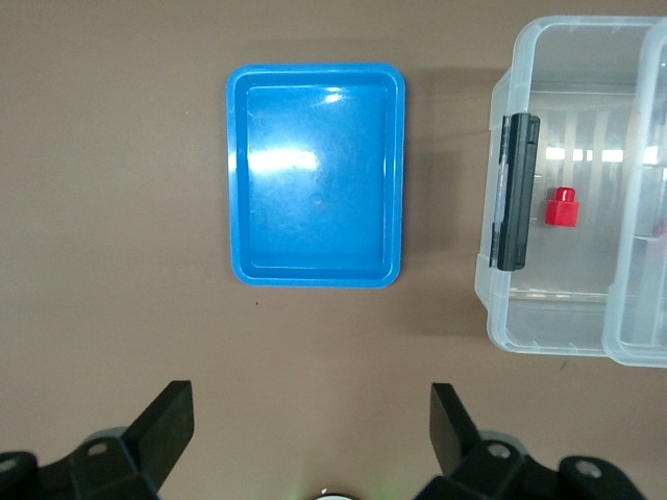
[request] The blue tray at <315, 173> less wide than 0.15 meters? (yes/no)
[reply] no
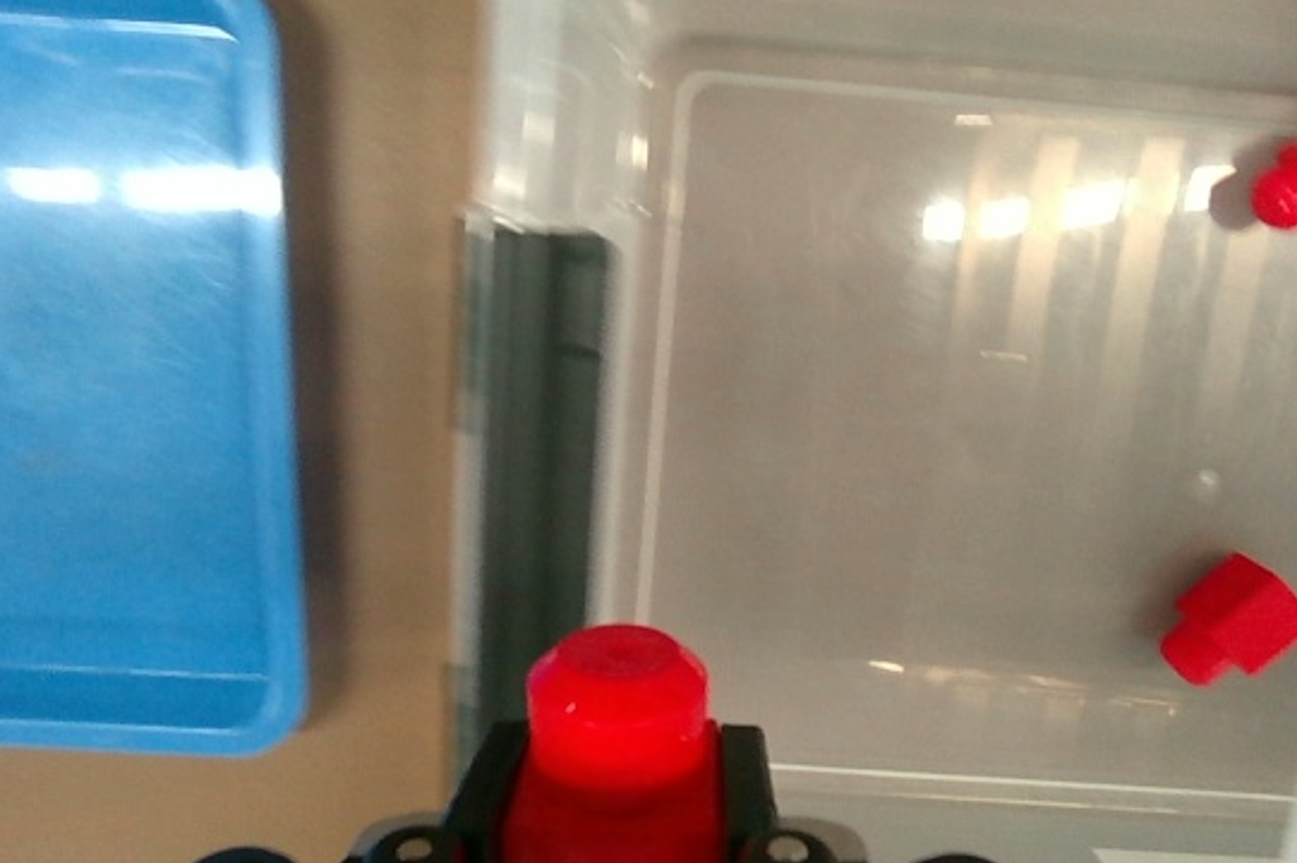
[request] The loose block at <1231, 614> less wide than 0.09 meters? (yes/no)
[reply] yes
